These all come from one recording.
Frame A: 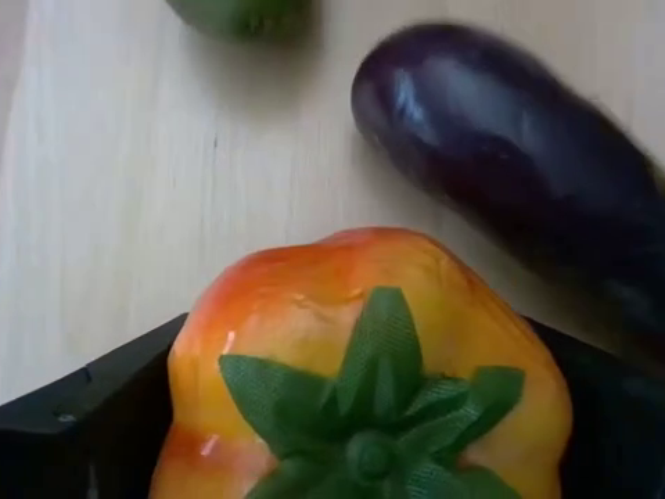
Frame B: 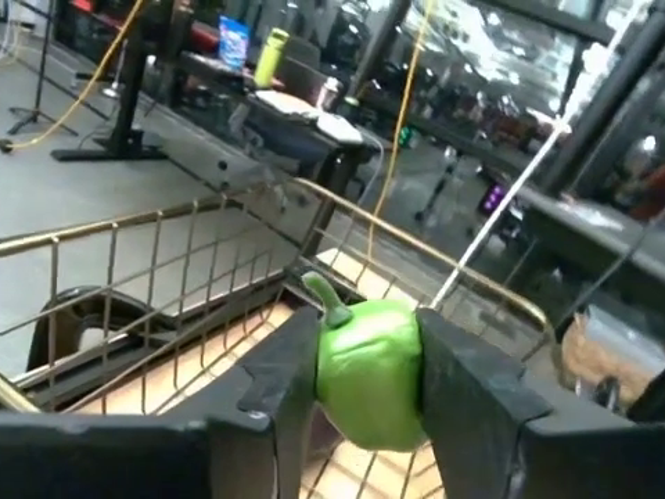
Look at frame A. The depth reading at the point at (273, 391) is 6.7 centimeters.
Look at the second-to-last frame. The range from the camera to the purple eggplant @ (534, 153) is 10.5 centimeters.
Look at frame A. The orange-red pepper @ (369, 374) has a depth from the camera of 6.7 centimeters.
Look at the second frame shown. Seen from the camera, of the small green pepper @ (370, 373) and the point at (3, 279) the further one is the point at (3, 279).
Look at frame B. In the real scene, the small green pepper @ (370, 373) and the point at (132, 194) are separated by 239.9 centimeters, point to point.
